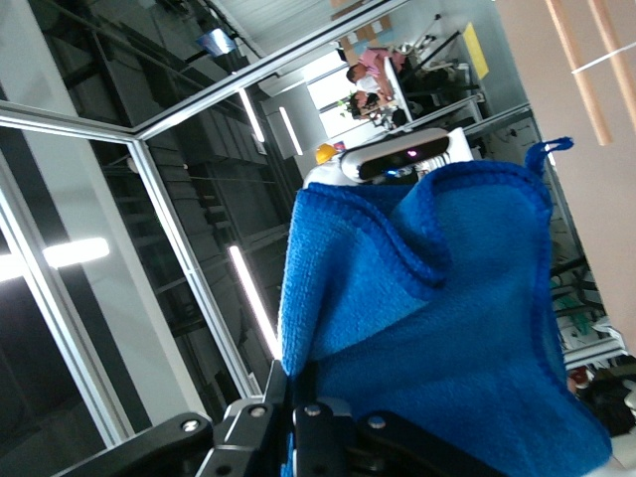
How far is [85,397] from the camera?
0.726 meters

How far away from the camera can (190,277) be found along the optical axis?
4.090 feet

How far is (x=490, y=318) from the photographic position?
0.527ft

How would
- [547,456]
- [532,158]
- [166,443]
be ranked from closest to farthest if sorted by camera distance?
[166,443] → [547,456] → [532,158]

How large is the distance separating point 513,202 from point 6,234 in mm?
852

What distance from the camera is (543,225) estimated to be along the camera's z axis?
16.4 centimetres

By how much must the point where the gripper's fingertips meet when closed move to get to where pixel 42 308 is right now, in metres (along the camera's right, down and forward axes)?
(-0.512, 0.069, 0.552)

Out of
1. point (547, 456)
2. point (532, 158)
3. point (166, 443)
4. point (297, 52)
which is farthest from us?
point (297, 52)

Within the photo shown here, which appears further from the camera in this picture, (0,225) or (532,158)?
(0,225)

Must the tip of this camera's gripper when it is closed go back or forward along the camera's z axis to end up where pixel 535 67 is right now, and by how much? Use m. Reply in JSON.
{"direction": "forward", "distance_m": 0.822}

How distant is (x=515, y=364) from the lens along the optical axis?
159mm

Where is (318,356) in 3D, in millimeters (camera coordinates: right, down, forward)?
(-1, 46, 151)

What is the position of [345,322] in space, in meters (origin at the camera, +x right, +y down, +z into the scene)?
(0.010, 0.032, 0.149)

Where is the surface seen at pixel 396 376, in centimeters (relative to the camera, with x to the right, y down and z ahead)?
(3.1, 5.5, 15.6)

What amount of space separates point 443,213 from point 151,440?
12.8cm

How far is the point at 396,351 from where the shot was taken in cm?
15.7

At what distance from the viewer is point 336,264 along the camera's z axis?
0.147 meters

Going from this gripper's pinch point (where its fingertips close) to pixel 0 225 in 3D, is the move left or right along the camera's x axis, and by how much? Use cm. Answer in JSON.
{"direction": "left", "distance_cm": 57.7}

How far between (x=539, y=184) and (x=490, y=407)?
95 mm

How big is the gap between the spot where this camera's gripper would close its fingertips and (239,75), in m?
1.047

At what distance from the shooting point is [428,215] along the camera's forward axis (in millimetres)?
145

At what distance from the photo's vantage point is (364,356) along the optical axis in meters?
0.156

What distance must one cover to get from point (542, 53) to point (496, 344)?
1.025 m

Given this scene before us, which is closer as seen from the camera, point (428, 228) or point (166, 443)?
point (166, 443)

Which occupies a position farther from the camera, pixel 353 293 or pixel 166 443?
pixel 353 293

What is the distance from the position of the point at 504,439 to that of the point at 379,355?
5.6 centimetres
